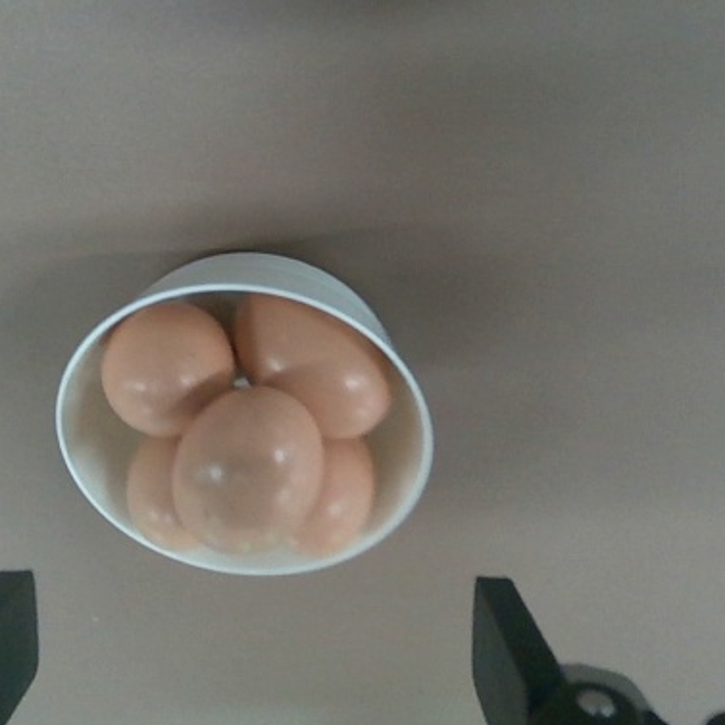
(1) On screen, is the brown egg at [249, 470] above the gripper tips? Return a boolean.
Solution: True
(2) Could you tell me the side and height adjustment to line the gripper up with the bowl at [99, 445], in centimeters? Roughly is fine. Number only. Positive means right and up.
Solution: [-6, +1]
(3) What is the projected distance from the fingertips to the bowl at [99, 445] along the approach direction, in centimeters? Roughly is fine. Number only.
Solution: 9
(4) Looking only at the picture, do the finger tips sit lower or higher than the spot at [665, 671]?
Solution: Higher
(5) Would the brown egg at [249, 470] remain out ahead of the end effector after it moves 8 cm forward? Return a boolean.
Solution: False
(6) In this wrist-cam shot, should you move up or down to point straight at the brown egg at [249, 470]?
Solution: up
